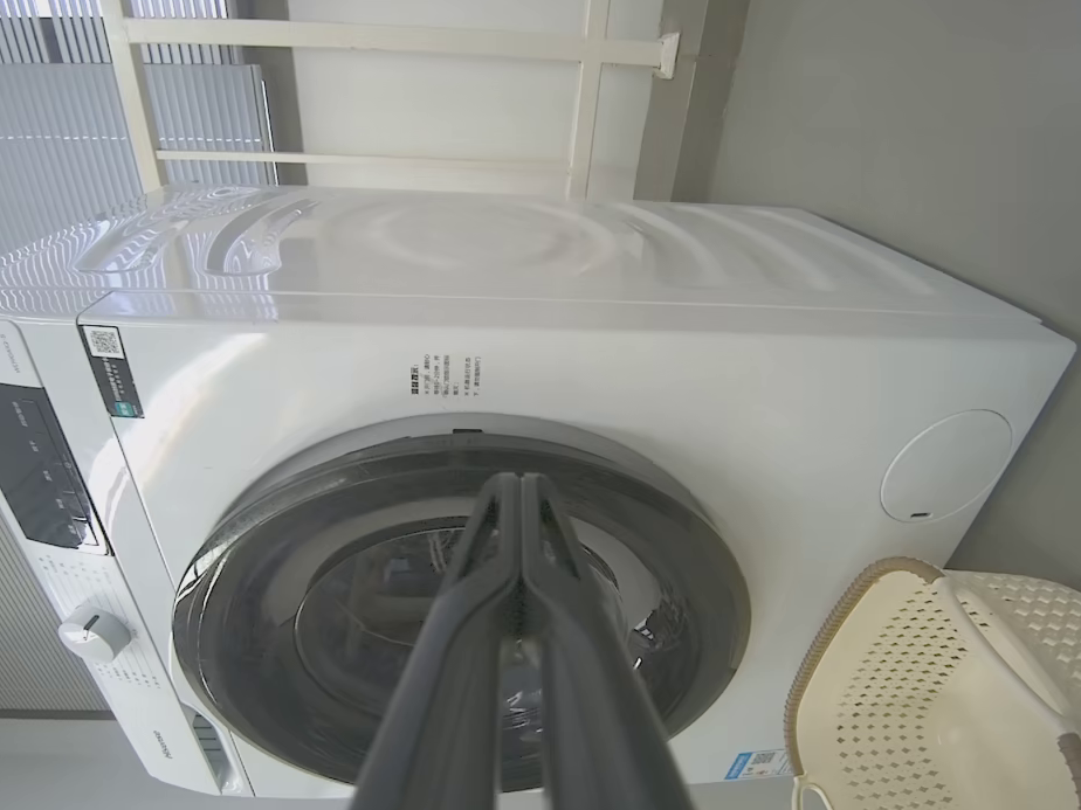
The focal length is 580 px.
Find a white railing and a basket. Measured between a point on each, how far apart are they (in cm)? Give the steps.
White railing: pixel (583, 49), depth ≈ 89.4 cm
Basket: pixel (948, 718), depth ≈ 49.9 cm
Difference in the image plane ≈ 87.7 cm
Depth difference = 89.4 - 49.9 = 39.5 cm
Total distance = sqrt(difference in the image plane^2 + depth difference^2) = sqrt(87.7^2 + 39.5^2) = 96.2 cm
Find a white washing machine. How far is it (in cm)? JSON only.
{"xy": [250, 371], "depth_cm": 35.5}
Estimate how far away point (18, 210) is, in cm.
102.4
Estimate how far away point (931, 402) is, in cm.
38.9
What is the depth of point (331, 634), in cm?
51.4
